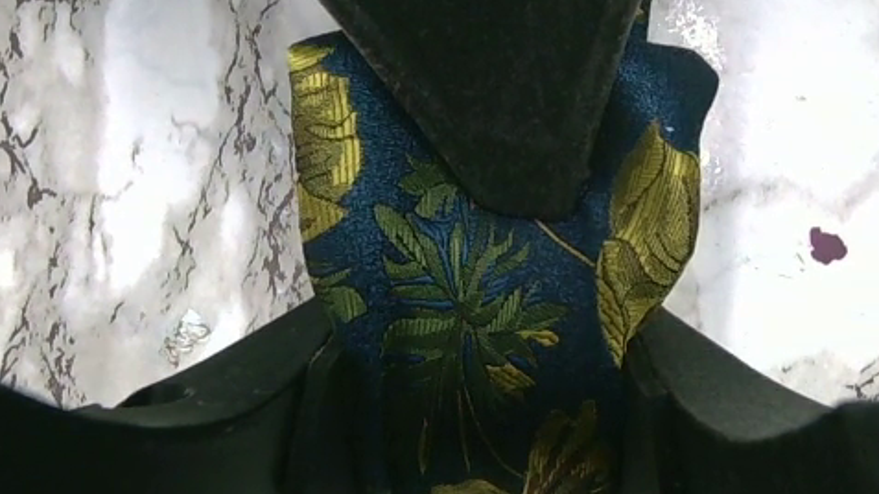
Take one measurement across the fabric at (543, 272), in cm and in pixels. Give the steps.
Actual span ≈ 4.6 cm
Opposite edges: (311, 275), (681, 271)
Span in pixels = sqrt((681 - 311)^2 + (275 - 271)^2) = 370 px
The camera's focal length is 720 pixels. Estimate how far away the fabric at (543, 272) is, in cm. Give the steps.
Depth = focal length * actual span / span in pixels = 720 * 4.6 / 370 = 9.0 cm
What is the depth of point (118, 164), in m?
0.151
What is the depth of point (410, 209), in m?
0.090
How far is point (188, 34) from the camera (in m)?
0.153
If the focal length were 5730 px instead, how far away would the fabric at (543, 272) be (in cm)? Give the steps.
Depth = focal length * actual span / span in pixels = 5730 * 4.6 / 370 = 71.2 cm
